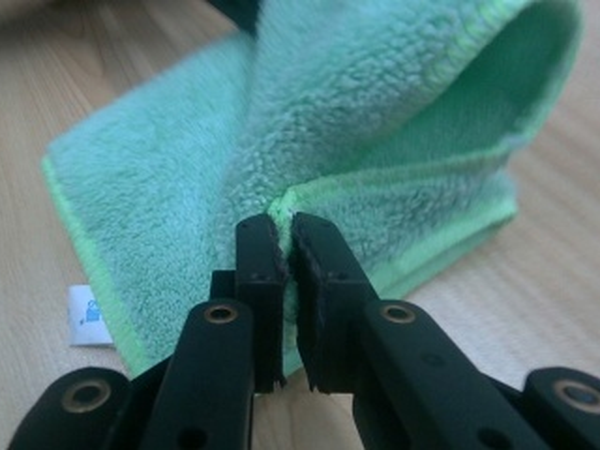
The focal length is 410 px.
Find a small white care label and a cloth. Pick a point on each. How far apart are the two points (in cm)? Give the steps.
Small white care label: pixel (85, 319), depth ≈ 14.5 cm
Cloth: pixel (351, 117), depth ≈ 9.4 cm
Gap across the image ≈ 10.1 cm
Depth gap = 14.5 - 9.4 = 5.1 cm
Total distance = √(gap across the image² + depth gap²) = √(10.1² + 5.1²) = 11.3 cm
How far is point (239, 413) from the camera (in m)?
0.05
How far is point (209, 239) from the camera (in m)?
0.11
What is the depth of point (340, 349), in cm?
7.1
